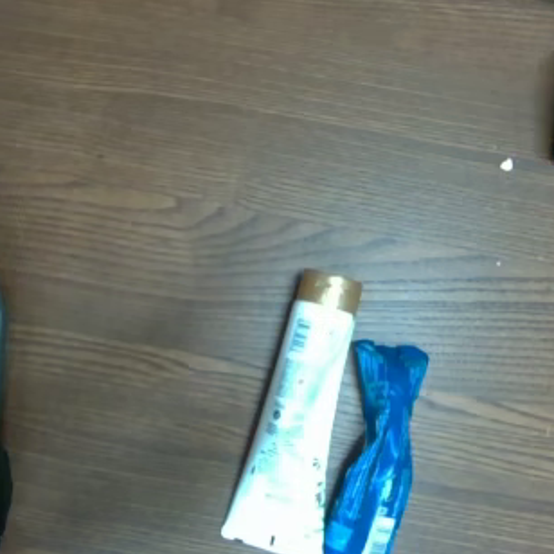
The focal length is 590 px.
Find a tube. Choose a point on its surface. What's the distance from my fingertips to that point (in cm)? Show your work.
Where the fingertips would meet: pixel (300, 468), depth ≈ 9.5 cm
Tube: pixel (274, 520), depth ≈ 43.3 cm
Ahead = object depth - fingertip depth = 43.3 - 9.5 = 33.8 cm
Right of the fingertips ≈ -2.3 cm
Down from the fingertips ≈ 15.9 cm
Total distance = √(ahead² + right² + down²) = √(33.8² + (-2.3)² + 15.9²) = 37.4 cm
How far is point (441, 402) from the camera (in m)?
0.478
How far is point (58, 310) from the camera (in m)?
0.465
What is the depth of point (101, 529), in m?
0.441
